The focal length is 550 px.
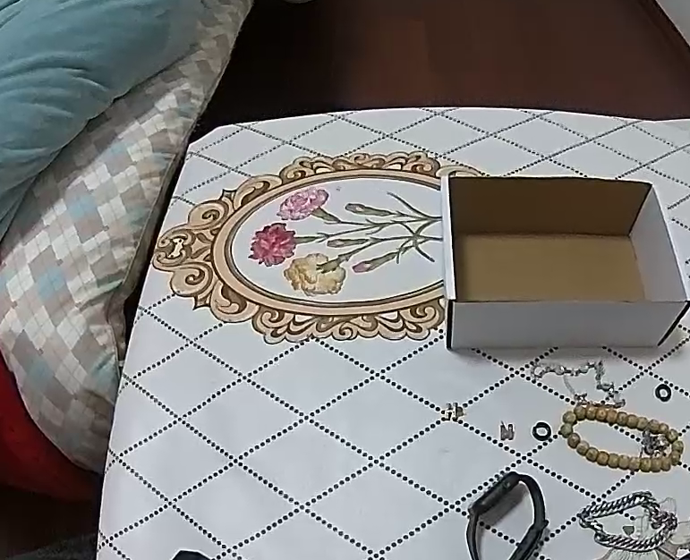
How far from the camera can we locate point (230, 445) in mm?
393

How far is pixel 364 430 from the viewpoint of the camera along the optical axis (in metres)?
0.38

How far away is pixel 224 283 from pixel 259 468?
0.17 metres

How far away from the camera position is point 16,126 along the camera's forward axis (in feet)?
1.55

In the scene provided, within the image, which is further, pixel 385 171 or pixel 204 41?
pixel 204 41

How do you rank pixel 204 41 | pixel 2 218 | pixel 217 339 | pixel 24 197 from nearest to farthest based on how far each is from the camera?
pixel 217 339 < pixel 2 218 < pixel 24 197 < pixel 204 41

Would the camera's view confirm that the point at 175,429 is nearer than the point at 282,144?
Yes

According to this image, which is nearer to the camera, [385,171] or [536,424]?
[536,424]

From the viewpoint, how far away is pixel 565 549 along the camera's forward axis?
0.31m

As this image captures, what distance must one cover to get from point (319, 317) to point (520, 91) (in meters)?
1.05

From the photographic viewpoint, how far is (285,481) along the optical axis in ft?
1.22

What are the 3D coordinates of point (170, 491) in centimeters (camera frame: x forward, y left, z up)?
(37.9, 13.7, -15.1)

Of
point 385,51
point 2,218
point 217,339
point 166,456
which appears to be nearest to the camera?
point 166,456

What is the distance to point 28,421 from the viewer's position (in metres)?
0.50

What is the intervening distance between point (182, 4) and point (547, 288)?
0.57 metres

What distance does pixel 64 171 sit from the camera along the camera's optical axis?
56.0cm

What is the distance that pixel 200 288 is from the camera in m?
0.48

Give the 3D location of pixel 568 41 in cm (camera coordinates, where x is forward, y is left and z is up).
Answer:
(137.6, -59.0, 71.0)

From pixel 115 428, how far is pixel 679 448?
444 millimetres

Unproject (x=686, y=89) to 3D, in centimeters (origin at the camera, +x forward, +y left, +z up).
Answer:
(123.4, -88.5, 57.3)

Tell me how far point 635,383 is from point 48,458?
0.59 m

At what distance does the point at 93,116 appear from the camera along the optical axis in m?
0.58

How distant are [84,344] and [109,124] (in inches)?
11.26
